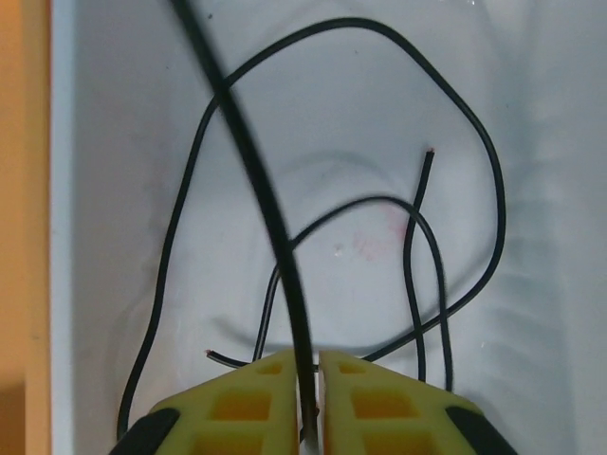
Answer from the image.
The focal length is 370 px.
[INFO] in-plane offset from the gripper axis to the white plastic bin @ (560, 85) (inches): right 3.5, up 2.4
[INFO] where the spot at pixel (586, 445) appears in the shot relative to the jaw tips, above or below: below
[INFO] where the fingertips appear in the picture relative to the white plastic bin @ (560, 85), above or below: below
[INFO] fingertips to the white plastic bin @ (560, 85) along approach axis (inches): 2.9
